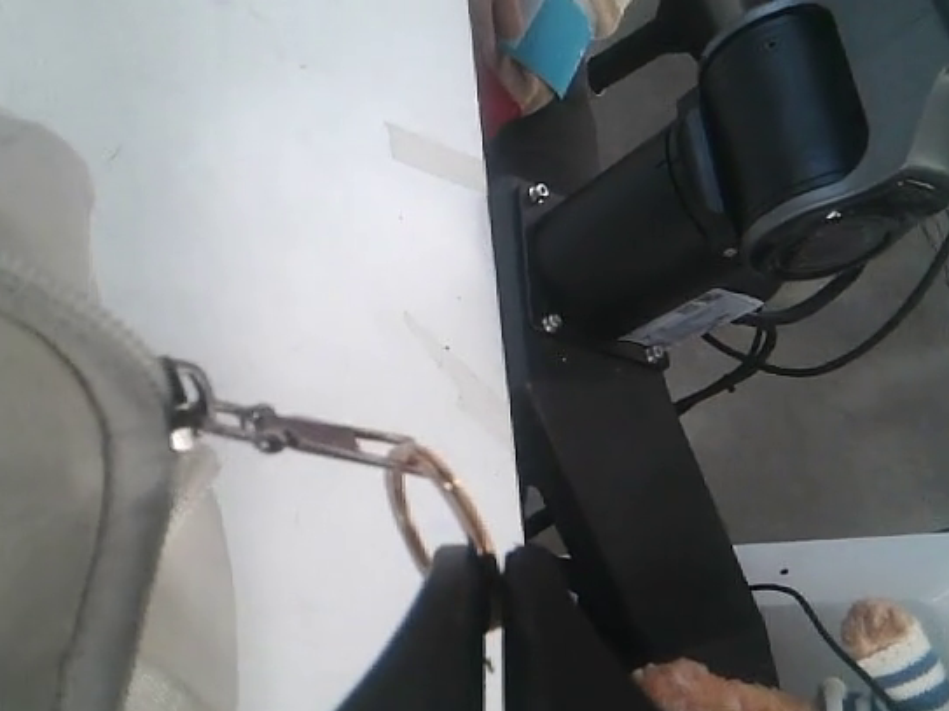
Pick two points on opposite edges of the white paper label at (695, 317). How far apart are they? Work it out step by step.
True span: about 5.9 cm
Edges: (640, 343), (743, 295)
Span in pixels = sqrt((743 - 640)^2 + (343 - 295)^2) = 114 px
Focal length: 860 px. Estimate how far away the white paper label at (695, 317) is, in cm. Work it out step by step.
Distance = focal length * true span / span in pixels = 860 * 5.9 / 114 = 44.5 cm
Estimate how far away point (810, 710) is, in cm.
49.6
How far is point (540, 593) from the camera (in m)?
0.10
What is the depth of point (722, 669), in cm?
53.3
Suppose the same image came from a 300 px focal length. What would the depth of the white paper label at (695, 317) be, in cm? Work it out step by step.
Distance = focal length * true span / span in pixels = 300 * 5.9 / 114 = 15.5 cm
